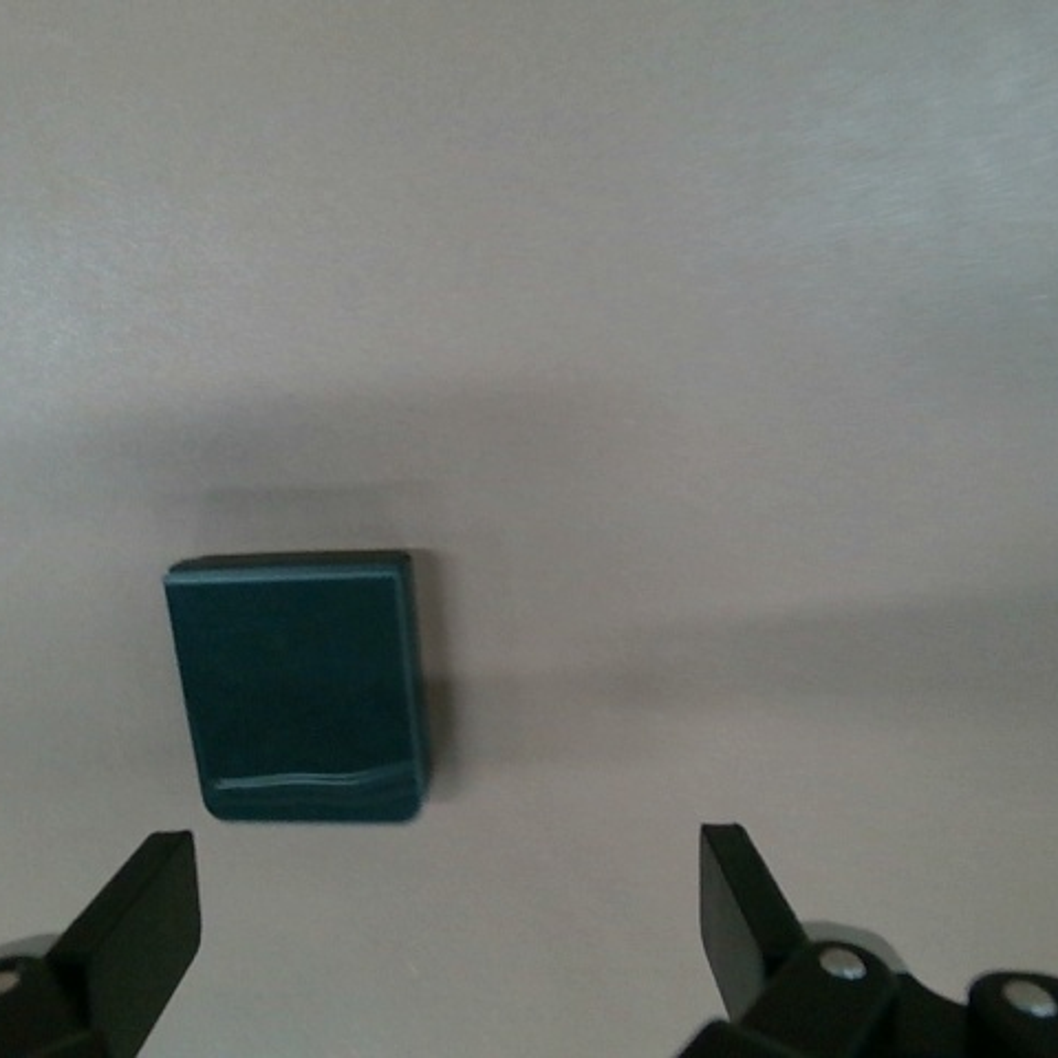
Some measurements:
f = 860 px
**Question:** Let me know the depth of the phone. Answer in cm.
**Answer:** Around 24.3 centimetres.

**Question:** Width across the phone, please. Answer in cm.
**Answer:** Around 7.1 centimetres.

